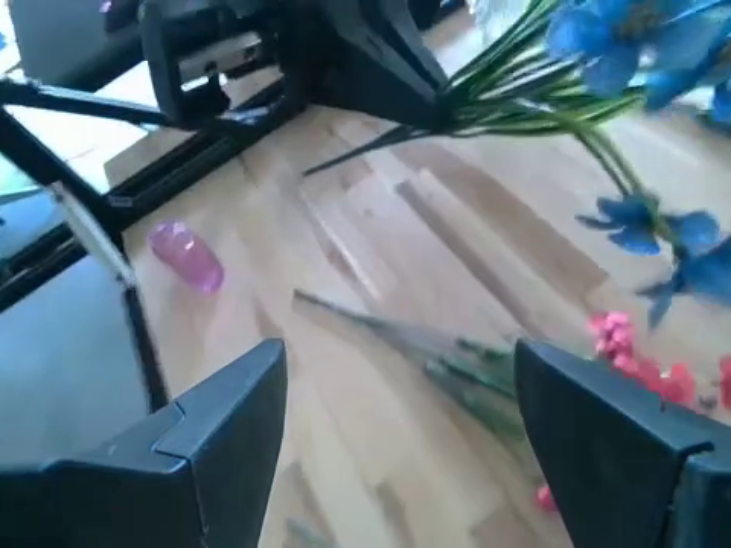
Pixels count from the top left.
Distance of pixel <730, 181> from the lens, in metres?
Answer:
approximately 0.432 metres
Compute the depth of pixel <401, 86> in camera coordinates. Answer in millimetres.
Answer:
approximately 217 millimetres
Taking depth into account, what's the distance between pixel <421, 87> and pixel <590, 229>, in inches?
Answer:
approximately 11.7 inches
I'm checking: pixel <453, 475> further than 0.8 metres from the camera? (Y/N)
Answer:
N
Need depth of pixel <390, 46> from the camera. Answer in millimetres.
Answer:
approximately 227 millimetres
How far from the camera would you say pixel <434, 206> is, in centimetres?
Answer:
approximately 52.5 centimetres
